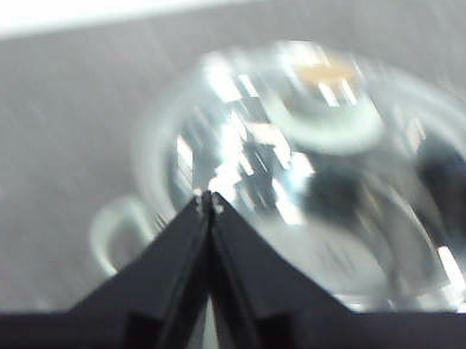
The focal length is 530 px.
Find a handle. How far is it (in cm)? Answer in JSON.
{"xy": [124, 212], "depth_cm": 33.2}
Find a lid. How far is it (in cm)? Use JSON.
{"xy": [433, 215], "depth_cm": 39.3}
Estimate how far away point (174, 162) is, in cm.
37.0
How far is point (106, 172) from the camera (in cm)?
52.7
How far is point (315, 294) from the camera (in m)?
0.08
